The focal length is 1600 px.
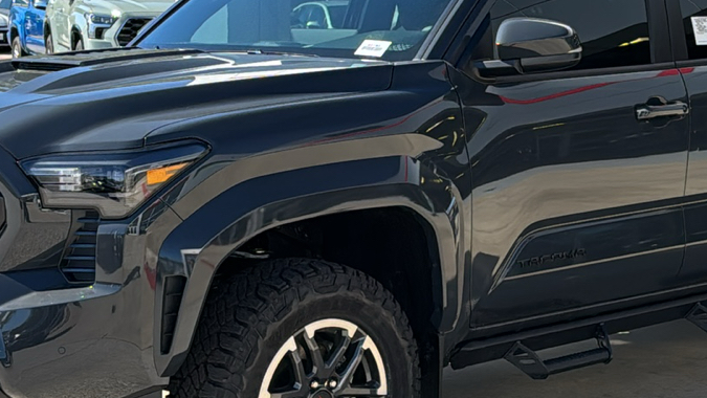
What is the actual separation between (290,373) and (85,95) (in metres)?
1.05

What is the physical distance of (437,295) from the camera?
207 inches

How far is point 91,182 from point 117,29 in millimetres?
15478

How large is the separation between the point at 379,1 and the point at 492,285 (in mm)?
1143

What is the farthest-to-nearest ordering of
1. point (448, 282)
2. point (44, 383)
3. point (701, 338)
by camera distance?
point (701, 338)
point (448, 282)
point (44, 383)

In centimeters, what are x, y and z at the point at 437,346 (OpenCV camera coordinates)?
(28, 50, 539)

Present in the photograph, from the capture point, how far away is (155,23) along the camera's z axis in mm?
6571

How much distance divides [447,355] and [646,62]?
142cm

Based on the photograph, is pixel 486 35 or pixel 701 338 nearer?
pixel 486 35

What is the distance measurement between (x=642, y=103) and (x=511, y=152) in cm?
71

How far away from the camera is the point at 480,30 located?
5499 mm

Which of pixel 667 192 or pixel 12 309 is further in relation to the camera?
pixel 667 192

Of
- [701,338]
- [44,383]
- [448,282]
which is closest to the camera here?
[44,383]

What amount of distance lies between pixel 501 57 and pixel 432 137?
0.37 meters

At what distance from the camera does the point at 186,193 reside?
4589 millimetres

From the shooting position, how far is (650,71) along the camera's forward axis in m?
5.98

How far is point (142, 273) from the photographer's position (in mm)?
4503

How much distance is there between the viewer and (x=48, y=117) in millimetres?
4683

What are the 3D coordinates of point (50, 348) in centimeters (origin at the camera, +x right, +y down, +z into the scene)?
(-84, 41, 442)

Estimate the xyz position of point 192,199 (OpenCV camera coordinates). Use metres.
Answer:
(-0.46, 0.00, 4.61)

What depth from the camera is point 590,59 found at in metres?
5.84

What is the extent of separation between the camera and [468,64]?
17.7 ft
